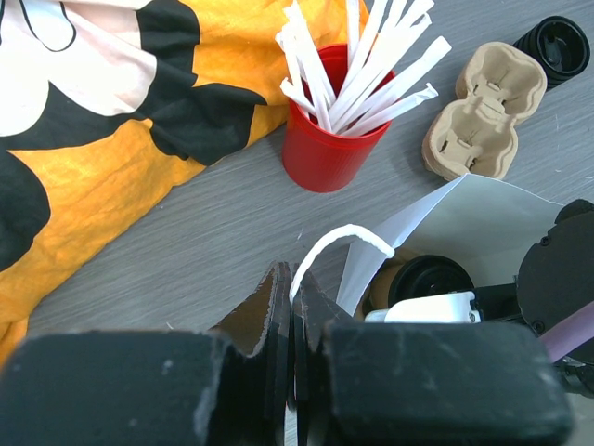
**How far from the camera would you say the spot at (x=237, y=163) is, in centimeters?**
Its depth is about 47.9 cm.

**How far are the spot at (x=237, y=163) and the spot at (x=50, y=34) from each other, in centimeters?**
Estimated: 23.7 cm.

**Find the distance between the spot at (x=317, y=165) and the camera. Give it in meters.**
Its depth is about 0.407 m.

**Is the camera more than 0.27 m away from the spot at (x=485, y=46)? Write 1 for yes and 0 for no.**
1

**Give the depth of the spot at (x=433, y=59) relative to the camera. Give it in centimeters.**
It's roughly 30.5 cm from the lens.

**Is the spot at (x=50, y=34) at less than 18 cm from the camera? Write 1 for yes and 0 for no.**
0

